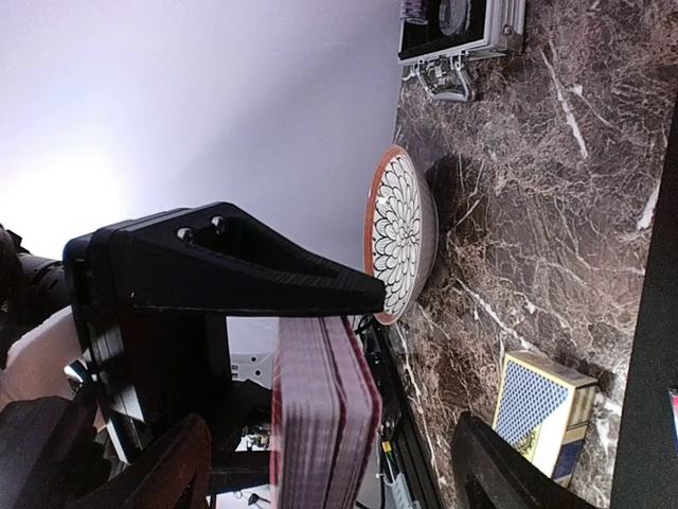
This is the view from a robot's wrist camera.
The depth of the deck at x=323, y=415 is 6.3 centimetres.
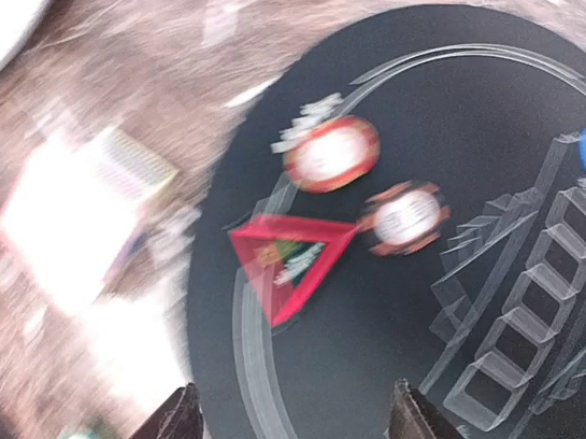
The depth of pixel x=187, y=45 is 24.7 centimetres.
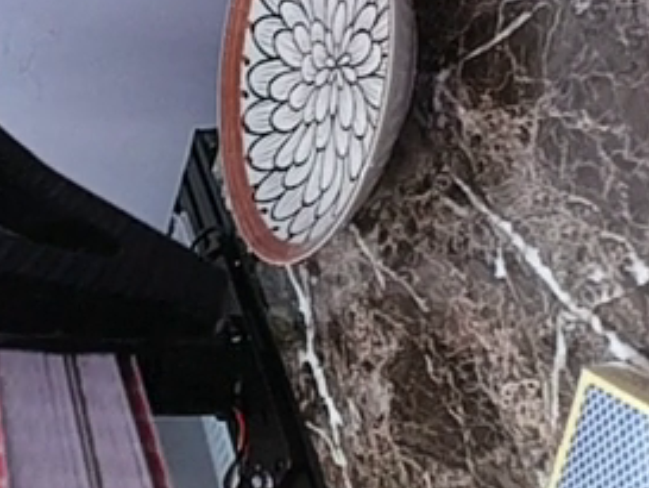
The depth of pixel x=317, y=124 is 42.8 centimetres.
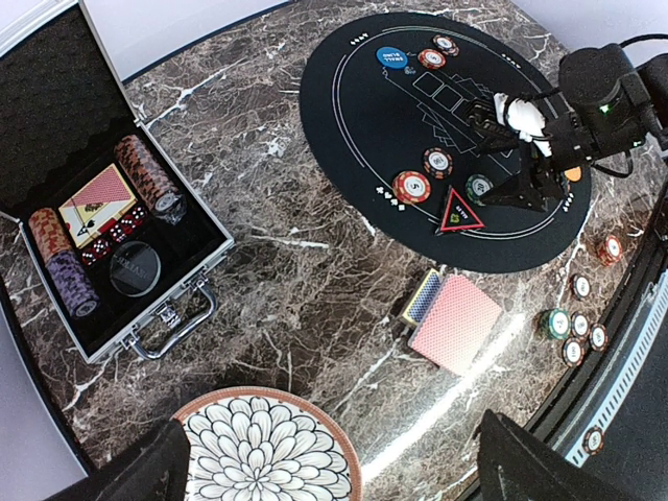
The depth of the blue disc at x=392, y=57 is 48.9 centimetres.
